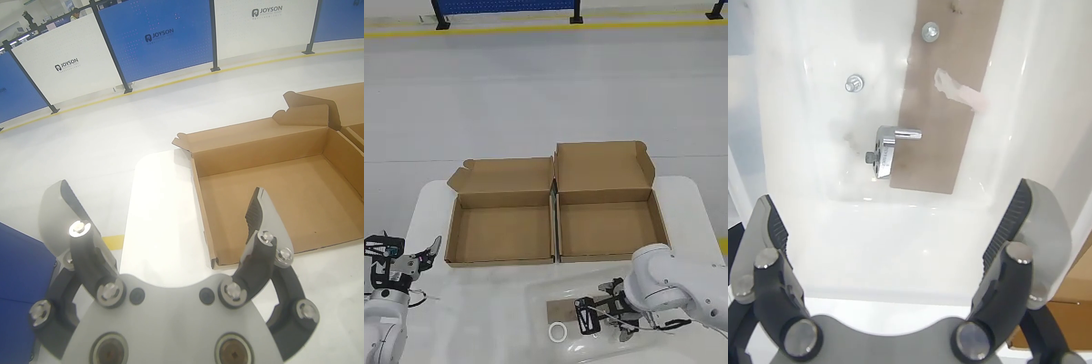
please estimate depth for the spot at pixel (1082, 336)

That's 29.1 centimetres.

What's the distance to the spot at pixel (752, 179) from the camera position?

That's 12.3 centimetres.

I'd like the distance from the camera to the spot at pixel (741, 35).

Depth: 10.8 centimetres.

Report the depth value at the spot at pixel (938, 334).

The depth is 6.2 centimetres.

Camera-to-spot at pixel (731, 184) range?

Its depth is about 11.0 centimetres.

From the spot at pixel (752, 179), how far is the spot at pixel (938, 334)?

That's roughly 12.2 centimetres.

Range to the spot at pixel (901, 8)?

Roughly 15.5 centimetres.

Could you estimate how far the spot at pixel (741, 195) is from the camera?

It's about 11.6 centimetres away.

